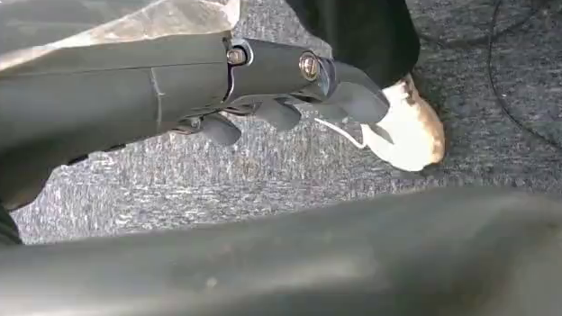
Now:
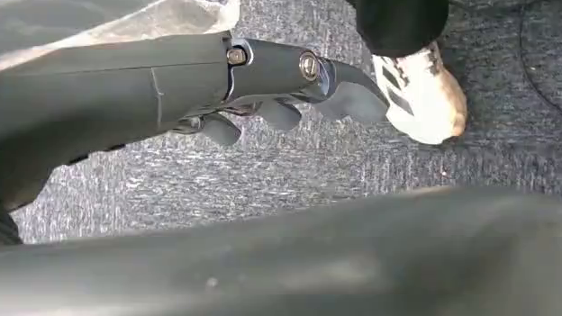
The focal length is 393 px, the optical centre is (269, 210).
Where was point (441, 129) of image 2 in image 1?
[421, 156]
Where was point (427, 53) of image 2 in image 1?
[402, 85]
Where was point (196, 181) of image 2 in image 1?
[185, 215]
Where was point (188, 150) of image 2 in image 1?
[176, 186]
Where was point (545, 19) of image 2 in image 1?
[511, 49]
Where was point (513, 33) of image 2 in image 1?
[483, 63]
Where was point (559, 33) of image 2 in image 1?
[525, 62]
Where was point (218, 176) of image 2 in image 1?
[206, 209]
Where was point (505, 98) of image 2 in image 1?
[480, 124]
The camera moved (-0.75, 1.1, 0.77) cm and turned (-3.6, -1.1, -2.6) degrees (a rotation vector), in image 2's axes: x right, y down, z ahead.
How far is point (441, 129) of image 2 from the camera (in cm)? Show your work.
Same point in image 1: (421, 156)
Lens distortion: small
With the camera's turn undone = (421, 156) rotated by (3.6, 1.1, 2.6) degrees = (434, 137)
Parallax in y = 137 − 129 = 8 px, too small to triangulate
Depth by eye ≈ 56.5 cm
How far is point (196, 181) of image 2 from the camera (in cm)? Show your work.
Same point in image 1: (185, 215)
Lens distortion: small
With the camera's turn undone = (185, 215) rotated by (3.6, 1.1, 2.6) degrees = (193, 187)
Parallax in y = 187 − 181 = 6 px, too small to triangulate
Depth by eye ≈ 78.6 cm
